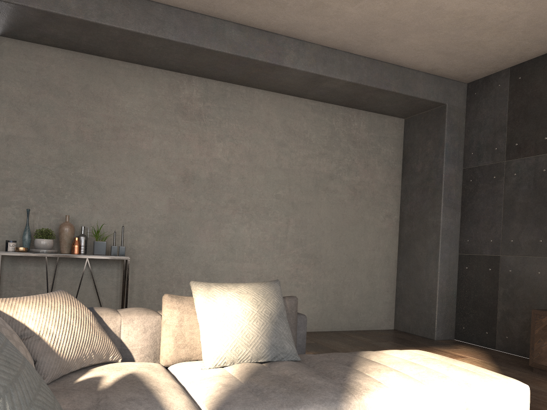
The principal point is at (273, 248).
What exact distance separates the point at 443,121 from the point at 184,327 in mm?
4374

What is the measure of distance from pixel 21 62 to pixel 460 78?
464 cm

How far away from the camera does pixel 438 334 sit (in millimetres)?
5500

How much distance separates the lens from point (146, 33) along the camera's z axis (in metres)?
4.06

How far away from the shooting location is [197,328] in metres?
2.48

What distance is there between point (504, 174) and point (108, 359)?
4537mm

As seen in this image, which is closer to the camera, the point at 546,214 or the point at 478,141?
the point at 546,214

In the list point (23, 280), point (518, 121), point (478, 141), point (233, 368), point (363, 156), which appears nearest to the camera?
point (233, 368)

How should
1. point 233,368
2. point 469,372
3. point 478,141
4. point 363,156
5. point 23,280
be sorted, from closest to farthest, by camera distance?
point 233,368 < point 469,372 < point 23,280 < point 478,141 < point 363,156

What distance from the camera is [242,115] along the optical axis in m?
5.23

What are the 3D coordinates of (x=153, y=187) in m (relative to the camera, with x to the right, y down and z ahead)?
(-1.24, -0.63, 4.84)

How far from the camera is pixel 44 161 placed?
14.5ft

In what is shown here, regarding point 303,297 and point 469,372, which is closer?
point 469,372

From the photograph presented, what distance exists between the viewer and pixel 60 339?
77.4 inches

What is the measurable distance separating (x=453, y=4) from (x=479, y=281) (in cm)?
290

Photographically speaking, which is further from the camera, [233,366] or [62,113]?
[62,113]

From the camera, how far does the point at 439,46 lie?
15.4ft

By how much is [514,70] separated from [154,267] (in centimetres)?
434

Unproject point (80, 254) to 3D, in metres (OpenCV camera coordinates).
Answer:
(-1.74, 0.06, 4.27)

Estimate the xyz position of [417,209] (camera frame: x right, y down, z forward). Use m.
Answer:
(1.79, -0.49, 5.85)

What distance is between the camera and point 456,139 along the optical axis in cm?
556

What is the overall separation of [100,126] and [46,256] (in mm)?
1388

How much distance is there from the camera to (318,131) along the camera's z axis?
5.64 metres
